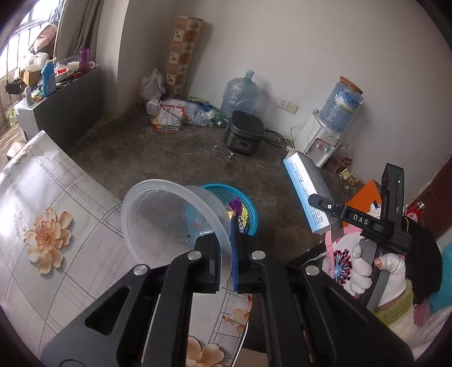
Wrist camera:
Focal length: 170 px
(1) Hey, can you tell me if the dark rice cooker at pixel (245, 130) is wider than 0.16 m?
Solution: Yes
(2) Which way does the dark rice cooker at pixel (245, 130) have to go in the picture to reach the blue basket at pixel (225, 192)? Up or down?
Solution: Down
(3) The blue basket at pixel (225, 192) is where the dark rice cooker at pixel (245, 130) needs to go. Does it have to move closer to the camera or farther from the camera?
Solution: Closer
